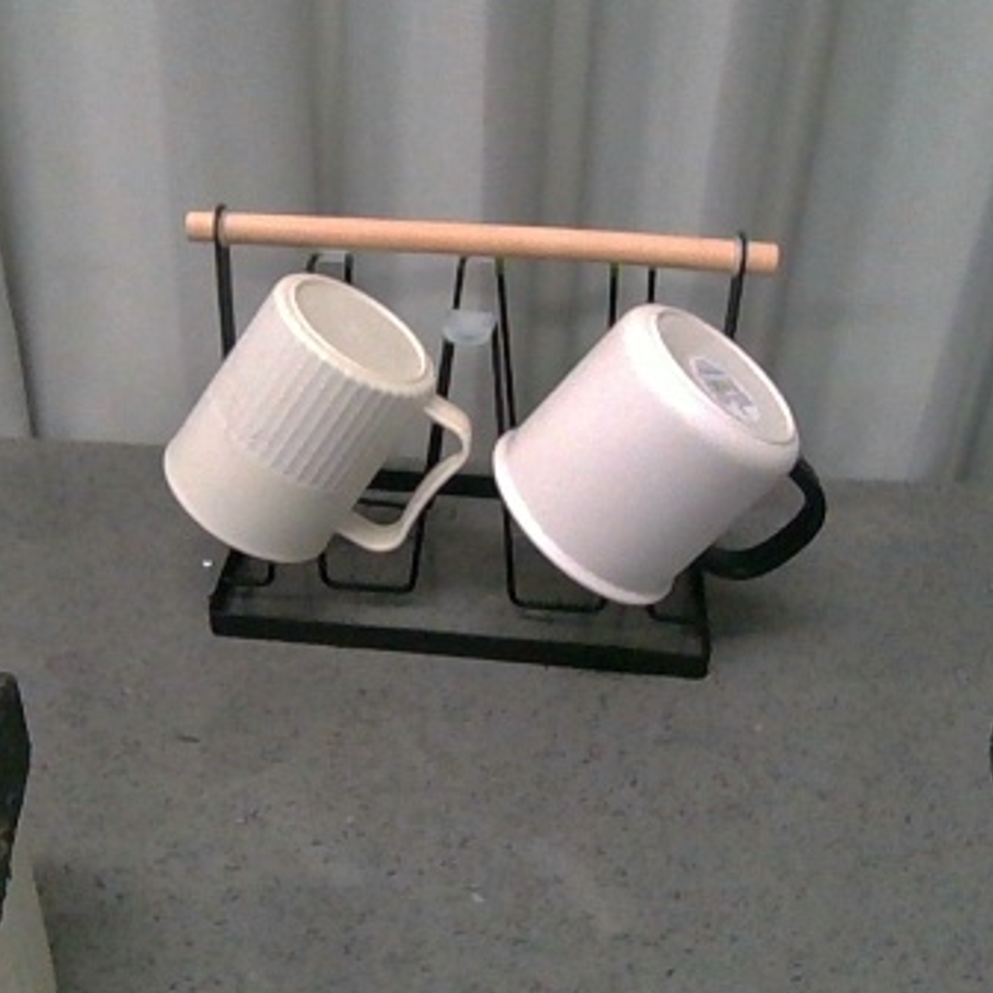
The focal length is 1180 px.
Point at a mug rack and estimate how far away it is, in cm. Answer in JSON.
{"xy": [464, 590], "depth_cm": 56.6}
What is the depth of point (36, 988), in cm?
34.9
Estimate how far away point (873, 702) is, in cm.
50.3
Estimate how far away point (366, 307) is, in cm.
49.8
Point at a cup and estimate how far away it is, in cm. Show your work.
Location: (275, 458)
Edges: (246, 553), (403, 325)
Size in pixels = √((403 - 246)² + (553 - 325)²) = 277 px
Actual size ≈ 11.5 cm
Depth = focal length × actual size / size in pixels = 1180 × 11.5 / 277 = 49.0 cm
